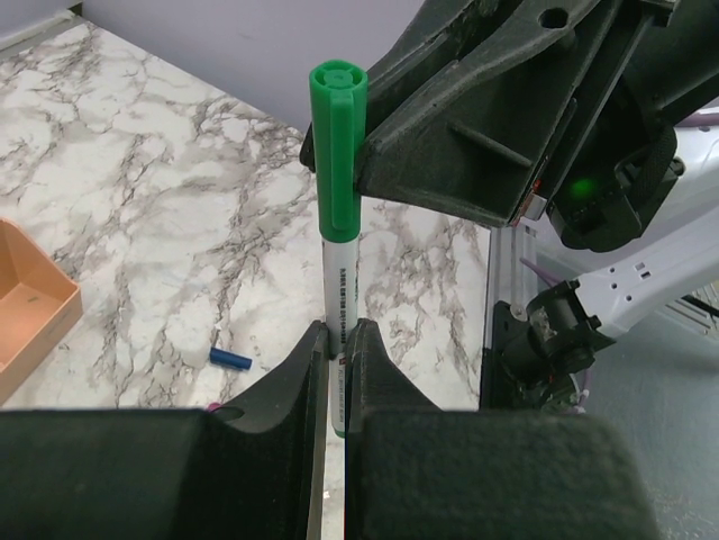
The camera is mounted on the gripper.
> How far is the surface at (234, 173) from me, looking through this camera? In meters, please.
0.586m.
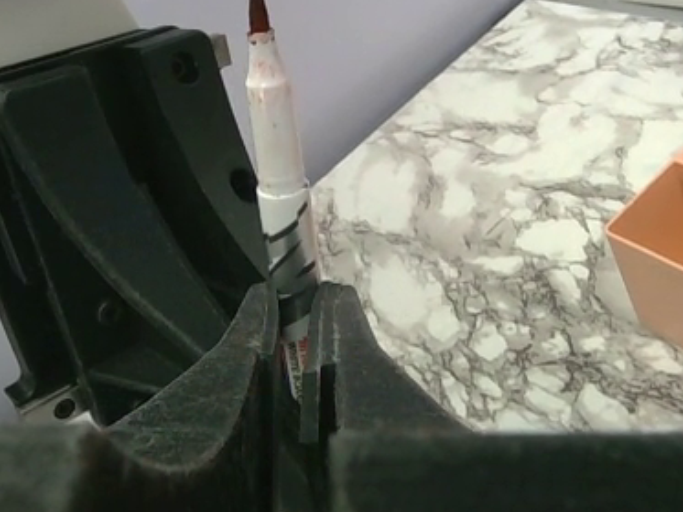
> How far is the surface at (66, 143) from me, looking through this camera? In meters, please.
0.158m.
